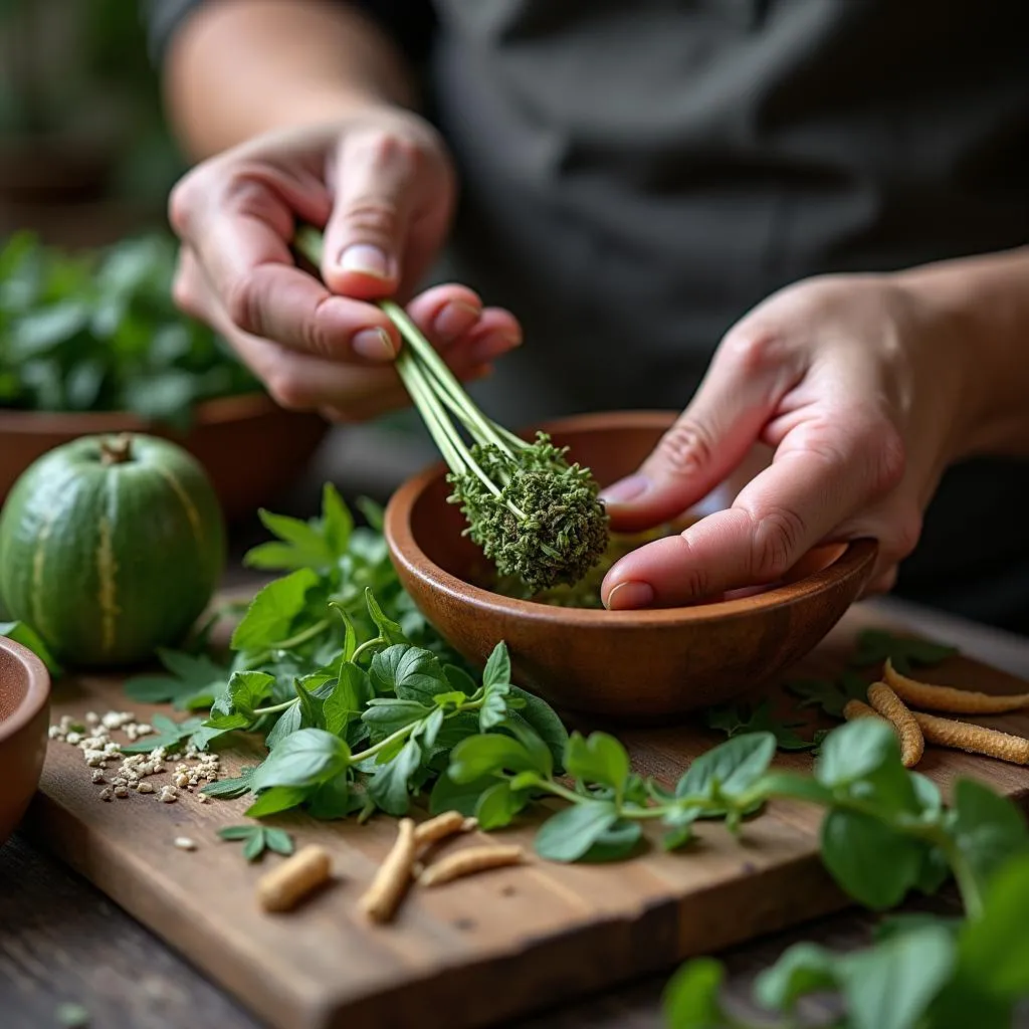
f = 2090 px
the leafy herb bunch at (339, 680) vs the spot at pixel (1009, 14) nearer camera:
the leafy herb bunch at (339, 680)
the green herb sprig at (499, 470) vs the dried root piece at (470, 863) nearer camera:
the dried root piece
the spot at pixel (88, 506) vs the bowl rim at (601, 616) nearer camera:
the bowl rim at (601, 616)
d(the leafy herb bunch at (339, 680), the bowl rim at (601, 616)):
7.7 centimeters
the green herb sprig at (499, 470) → the dried root piece at (470, 863) length:
13.2 centimeters
dist the spot at pixel (1025, 416) to the spot at pixel (98, 536):
32.4 centimeters
depth at the spot at pixel (1025, 416):
73.7 centimeters
estimated depth of the spot at pixel (98, 536):
66.4 centimeters
